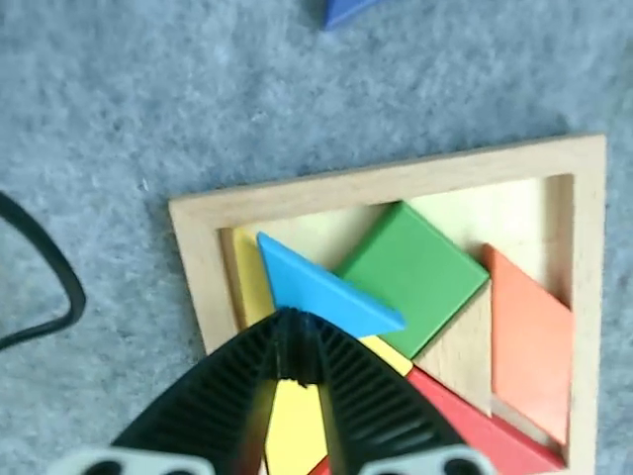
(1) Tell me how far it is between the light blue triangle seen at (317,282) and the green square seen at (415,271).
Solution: 1.2 in or so.
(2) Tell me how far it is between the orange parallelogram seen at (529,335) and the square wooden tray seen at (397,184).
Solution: 2.5 in or so.
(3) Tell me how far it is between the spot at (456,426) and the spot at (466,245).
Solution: 2.3 in or so.
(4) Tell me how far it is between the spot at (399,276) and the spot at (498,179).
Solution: 1.5 in or so.
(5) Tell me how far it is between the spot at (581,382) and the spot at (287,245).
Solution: 4.0 in or so.
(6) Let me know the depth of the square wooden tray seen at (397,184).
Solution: Maybe 4.7 in.
